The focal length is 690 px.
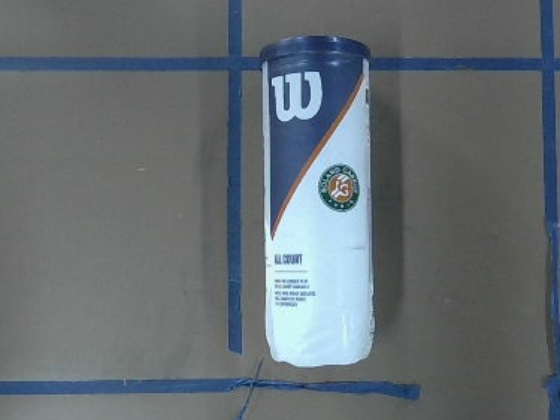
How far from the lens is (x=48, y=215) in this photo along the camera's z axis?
0.517 meters

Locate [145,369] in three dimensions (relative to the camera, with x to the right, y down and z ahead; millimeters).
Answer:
(-98, 117, 506)

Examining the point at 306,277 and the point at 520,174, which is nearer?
the point at 306,277

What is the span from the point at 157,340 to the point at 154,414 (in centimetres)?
5.4

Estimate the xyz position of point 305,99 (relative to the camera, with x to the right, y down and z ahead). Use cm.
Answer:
(1.6, -7.0, 44.9)

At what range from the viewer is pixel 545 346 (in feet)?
1.650

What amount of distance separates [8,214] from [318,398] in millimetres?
264

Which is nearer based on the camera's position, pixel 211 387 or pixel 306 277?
pixel 306 277

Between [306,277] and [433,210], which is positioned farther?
[433,210]

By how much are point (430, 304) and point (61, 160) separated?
11.49 inches

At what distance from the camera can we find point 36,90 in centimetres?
52.6

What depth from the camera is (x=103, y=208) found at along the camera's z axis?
1.698 feet

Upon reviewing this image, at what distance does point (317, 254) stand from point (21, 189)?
231 mm

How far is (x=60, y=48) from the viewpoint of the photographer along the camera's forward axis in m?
0.529

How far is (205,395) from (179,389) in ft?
0.062

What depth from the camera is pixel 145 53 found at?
52.8cm

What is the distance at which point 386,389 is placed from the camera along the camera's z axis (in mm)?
502

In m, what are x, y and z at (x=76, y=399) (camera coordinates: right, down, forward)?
(-0.148, 0.138, 0.504)

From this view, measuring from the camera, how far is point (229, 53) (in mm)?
528

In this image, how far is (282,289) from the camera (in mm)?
446
